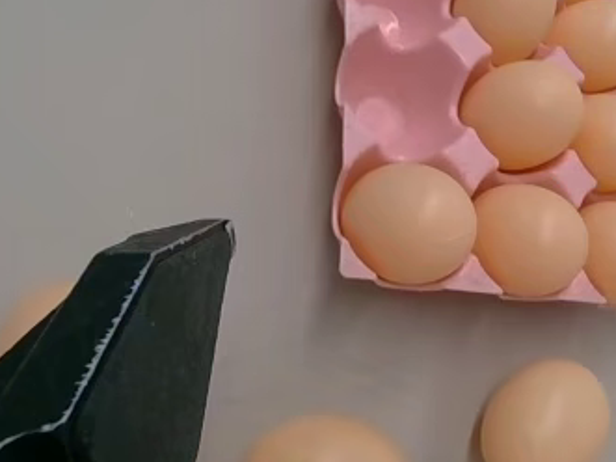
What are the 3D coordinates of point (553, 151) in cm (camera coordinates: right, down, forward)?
(9.0, -2.9, 25.8)

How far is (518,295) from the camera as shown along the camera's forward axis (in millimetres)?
239

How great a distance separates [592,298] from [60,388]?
0.730 ft

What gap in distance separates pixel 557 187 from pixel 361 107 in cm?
7.8

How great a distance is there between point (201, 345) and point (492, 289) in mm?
161

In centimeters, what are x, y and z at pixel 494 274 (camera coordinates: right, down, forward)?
(6.1, 1.4, 23.6)

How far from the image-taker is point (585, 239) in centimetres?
24.3

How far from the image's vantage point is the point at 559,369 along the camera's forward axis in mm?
239

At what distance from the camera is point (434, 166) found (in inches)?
10.02

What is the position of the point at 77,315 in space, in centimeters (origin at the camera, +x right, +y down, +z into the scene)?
(-2.1, 0.8, 7.0)

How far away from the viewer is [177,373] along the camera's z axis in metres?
0.082

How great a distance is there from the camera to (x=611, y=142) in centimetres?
26.5

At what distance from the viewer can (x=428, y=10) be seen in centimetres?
28.6

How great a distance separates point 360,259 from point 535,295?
6.2 centimetres

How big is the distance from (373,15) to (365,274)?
107mm

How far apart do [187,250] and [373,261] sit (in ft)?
0.483

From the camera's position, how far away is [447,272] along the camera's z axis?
0.751 ft

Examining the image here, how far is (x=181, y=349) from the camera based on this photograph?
3.31 inches
